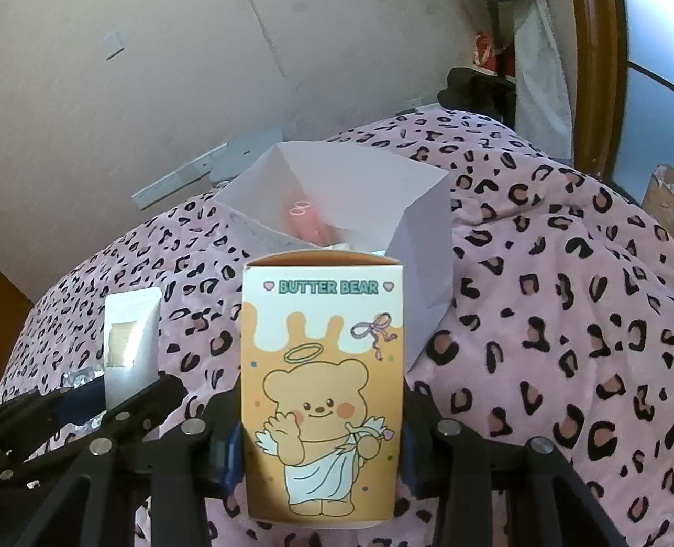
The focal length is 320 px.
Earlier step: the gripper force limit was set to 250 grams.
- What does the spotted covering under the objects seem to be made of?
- It seems to be made of fabric.
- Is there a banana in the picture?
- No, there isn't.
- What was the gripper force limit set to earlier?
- It was set to 250 grams.
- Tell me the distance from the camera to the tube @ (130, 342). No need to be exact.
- 14 cm.
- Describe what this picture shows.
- A black gripper holds a carton with a cartoon bear on it in front of an open white container, with a white tube to the left, all over a pink leopard-print cloth.
